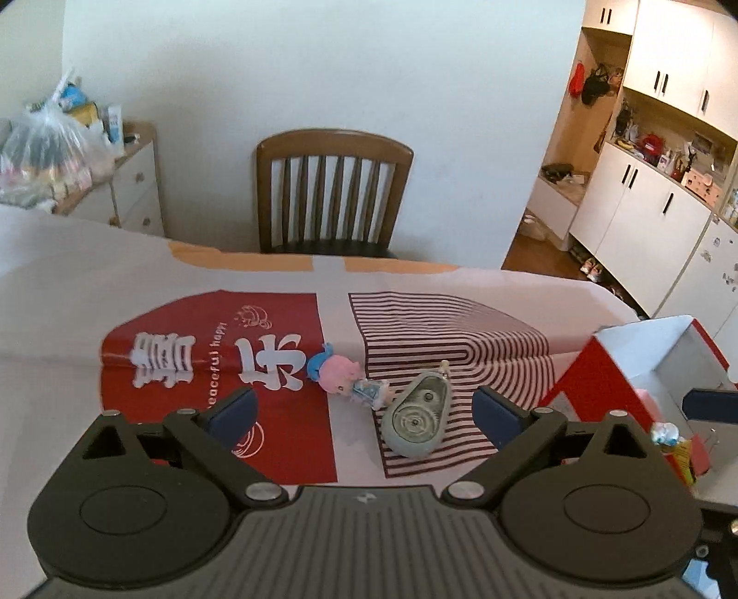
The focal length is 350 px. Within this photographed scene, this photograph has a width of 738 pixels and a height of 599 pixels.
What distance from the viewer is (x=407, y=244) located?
4.005 ft

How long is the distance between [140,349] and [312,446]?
0.177m

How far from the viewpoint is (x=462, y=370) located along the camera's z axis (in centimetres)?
33.0

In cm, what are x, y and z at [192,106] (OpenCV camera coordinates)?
(-48.6, -56.3, 76.2)

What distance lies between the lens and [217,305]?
0.341 m

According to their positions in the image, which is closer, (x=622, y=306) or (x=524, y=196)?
(x=622, y=306)

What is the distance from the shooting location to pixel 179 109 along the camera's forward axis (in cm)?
75.7

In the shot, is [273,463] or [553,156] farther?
[553,156]

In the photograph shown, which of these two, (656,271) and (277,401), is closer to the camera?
(277,401)

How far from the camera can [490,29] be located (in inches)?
28.68

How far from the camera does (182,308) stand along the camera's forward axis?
0.327m

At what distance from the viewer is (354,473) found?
240 millimetres

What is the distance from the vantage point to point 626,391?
0.202m

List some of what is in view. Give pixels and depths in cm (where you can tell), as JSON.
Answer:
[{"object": "dark brown slatted wooden chair", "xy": [335, 194], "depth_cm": 103.3}, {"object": "grey-green teardrop-shaped plastic tape dispenser", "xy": [418, 417], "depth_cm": 27.0}, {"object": "white wooden drawer cabinet", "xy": [134, 194], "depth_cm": 70.6}, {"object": "yellow packet", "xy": [683, 461]}, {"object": "clear crinkled plastic bag", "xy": [44, 152]}, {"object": "blue bow", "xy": [316, 366], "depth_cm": 28.3}]

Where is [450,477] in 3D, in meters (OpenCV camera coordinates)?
(0.067, 0.135, 0.244)

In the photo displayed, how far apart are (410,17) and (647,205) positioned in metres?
1.851

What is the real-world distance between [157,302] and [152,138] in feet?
2.437

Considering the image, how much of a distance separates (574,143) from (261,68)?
278.2 centimetres
